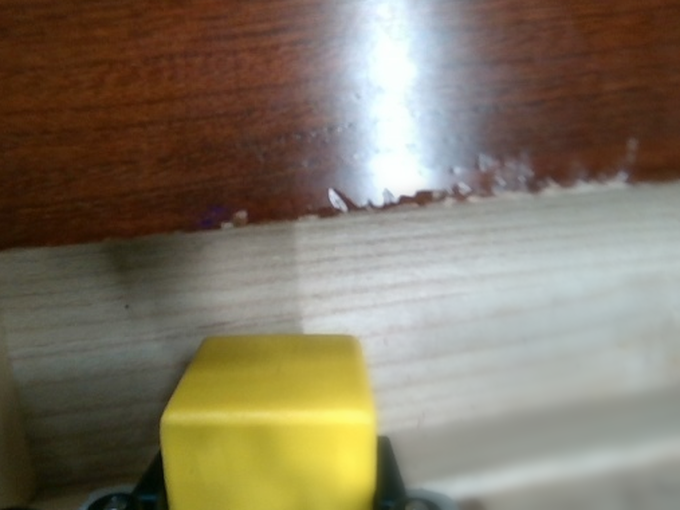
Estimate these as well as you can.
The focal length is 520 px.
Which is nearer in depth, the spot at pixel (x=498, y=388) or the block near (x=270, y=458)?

The block near (x=270, y=458).

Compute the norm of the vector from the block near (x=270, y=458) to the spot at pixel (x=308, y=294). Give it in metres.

0.079 meters.

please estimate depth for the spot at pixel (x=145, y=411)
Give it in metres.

0.187 meters.

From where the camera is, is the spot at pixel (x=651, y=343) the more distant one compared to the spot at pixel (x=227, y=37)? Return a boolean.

True

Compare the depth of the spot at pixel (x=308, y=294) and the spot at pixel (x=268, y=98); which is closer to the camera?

The spot at pixel (x=268, y=98).

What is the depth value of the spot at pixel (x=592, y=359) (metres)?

0.216 meters.

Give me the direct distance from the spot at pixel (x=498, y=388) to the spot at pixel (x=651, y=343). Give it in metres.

0.070 meters.

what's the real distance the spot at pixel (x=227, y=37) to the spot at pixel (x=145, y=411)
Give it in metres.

0.138 meters.

